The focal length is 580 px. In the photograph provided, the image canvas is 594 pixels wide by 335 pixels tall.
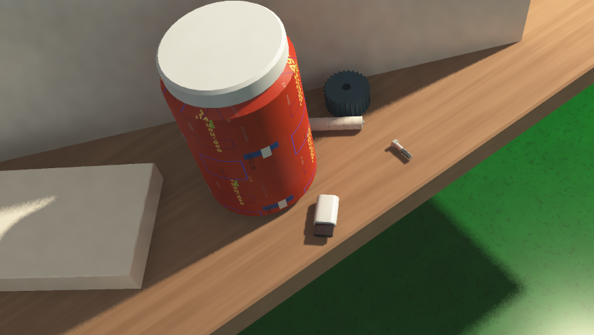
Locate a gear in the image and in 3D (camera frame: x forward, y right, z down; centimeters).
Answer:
(347,94), at (46.8, 4.1, -5.9)

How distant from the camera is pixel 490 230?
53.83 inches

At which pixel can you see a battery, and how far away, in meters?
(336, 123), 0.466 meters

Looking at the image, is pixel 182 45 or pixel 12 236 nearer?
pixel 182 45

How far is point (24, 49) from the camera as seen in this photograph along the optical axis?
417 millimetres

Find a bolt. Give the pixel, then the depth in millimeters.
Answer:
[401,148], 448 millimeters

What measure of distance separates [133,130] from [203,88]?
0.198m

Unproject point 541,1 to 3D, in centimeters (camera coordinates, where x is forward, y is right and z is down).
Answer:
(52.4, 22.1, -15.0)

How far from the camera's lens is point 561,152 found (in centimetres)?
146.1

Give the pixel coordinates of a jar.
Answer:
(240,105)

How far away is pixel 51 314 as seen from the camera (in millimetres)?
415

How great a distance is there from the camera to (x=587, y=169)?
4.665 ft

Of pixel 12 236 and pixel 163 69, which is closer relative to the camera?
pixel 163 69

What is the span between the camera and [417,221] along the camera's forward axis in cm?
140.8

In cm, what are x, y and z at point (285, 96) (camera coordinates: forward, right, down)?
(35.1, -0.7, -4.3)

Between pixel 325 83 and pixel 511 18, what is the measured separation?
0.531ft

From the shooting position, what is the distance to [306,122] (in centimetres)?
39.8

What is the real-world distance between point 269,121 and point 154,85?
0.512 ft

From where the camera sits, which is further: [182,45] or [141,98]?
[141,98]

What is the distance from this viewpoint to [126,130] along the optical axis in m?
0.503

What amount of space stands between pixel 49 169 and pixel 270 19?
0.759 ft
